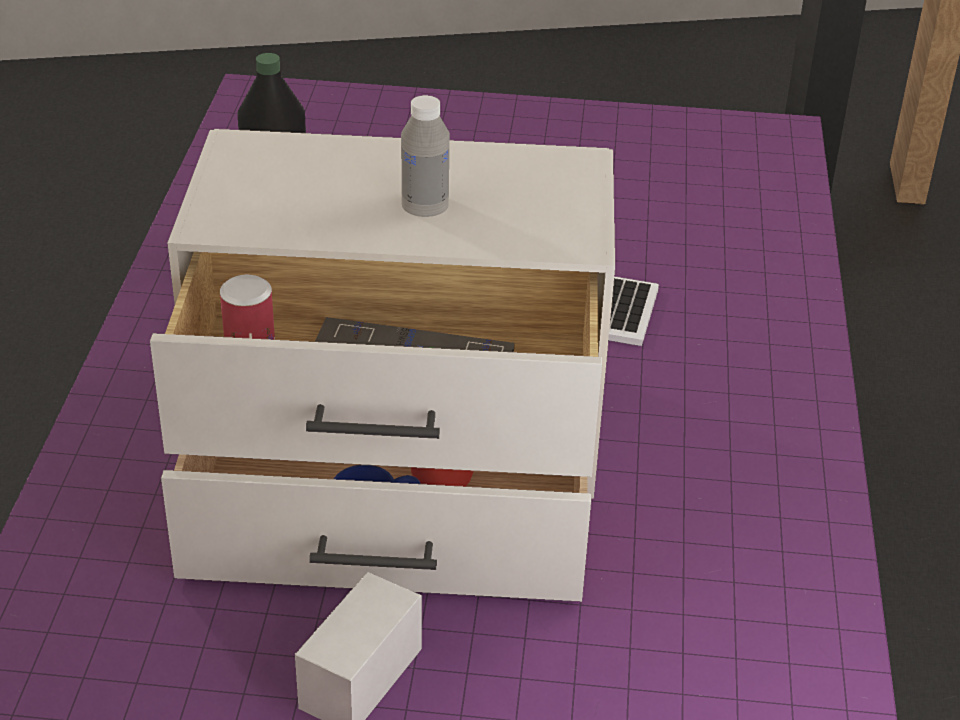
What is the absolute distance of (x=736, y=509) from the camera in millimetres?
1853

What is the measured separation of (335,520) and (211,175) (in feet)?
1.37

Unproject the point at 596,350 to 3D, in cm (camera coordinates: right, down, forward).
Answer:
(11.7, -1.0, 161.0)

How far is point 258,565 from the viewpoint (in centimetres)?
171.1

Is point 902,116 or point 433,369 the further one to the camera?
point 902,116

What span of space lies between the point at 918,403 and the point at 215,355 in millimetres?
1795

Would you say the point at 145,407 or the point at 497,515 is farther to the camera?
the point at 145,407

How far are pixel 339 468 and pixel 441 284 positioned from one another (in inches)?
10.13

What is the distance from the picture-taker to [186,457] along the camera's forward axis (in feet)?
5.62

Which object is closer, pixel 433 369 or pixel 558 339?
pixel 433 369

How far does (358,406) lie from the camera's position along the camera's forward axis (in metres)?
1.60

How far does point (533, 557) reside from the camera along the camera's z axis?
66.19 inches

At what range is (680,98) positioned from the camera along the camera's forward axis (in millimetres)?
3907

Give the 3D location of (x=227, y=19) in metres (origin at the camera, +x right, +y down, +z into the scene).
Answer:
(-0.634, -0.854, 4.016)

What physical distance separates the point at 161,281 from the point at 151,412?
0.918 ft

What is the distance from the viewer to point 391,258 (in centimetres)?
167.0

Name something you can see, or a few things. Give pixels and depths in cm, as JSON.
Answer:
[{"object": "box", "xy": [359, 650], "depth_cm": 156.2}]

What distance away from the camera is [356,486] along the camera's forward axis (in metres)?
1.64
